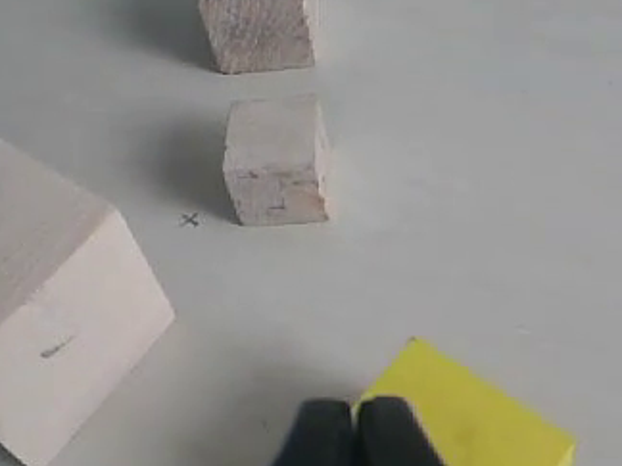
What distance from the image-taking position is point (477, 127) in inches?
16.76

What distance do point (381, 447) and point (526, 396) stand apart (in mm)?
265

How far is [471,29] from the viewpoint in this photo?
1.509ft

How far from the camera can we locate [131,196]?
0.44 m

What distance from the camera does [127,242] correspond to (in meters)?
0.35

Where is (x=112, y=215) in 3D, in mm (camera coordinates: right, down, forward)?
(-69, -6, 334)

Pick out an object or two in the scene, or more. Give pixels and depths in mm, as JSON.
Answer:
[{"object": "small pencil cross", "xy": [189, 219], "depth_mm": 425}, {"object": "smallest wooden cube", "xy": [277, 162], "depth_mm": 386}, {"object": "yellow cube", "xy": [490, 442], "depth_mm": 282}, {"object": "largest pale wooden cube", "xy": [10, 292], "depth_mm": 317}]

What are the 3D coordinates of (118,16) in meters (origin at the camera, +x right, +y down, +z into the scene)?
(-0.103, -0.116, 0.507)

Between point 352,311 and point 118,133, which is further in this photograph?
point 118,133

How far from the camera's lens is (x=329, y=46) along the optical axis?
469mm

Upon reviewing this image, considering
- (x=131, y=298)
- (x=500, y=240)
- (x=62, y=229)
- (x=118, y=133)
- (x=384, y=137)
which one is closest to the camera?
(x=62, y=229)

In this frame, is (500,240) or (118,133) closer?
(500,240)

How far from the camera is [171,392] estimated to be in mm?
378

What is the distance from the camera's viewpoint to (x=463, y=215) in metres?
0.40

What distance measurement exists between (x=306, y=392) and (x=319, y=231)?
0.07 metres

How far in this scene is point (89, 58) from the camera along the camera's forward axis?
492mm

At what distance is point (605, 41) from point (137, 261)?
0.797 ft

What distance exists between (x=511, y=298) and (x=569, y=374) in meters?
0.04
